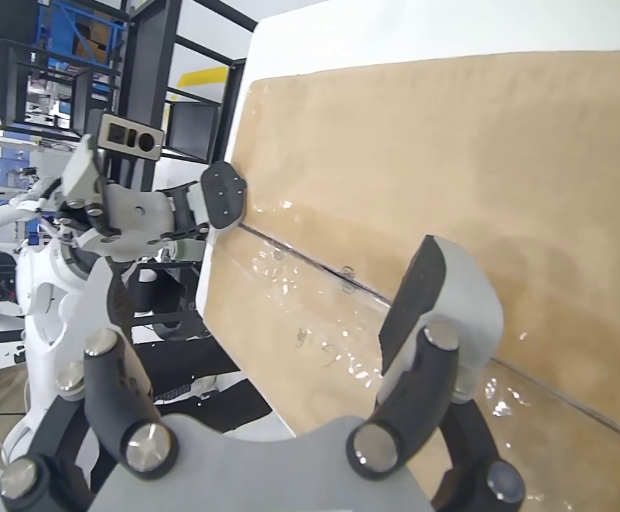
Q1. For the log: distance between the surface at column 280, row 203 and the surface at column 353, row 101?
[a] 79 millimeters
[b] 287 millimeters
[c] 151 millimeters
A1. [a] 79 millimeters

Q2. What is the direct line distance between the surface at column 170, row 371 and the surface at column 286, row 48?
[a] 811 millimeters
[b] 500 millimeters
[c] 308 millimeters
[d] 190 millimeters
A2. [a] 811 millimeters

Q3. Give me the range from the camera to the surface at column 437, row 409.
[a] 69 millimeters
[b] 136 millimeters
A3. [a] 69 millimeters

Q4. What's the depth to the surface at column 286, row 48?
[a] 299 millimeters
[b] 454 millimeters
[c] 691 millimeters
[d] 1052 millimeters
A4. [b] 454 millimeters

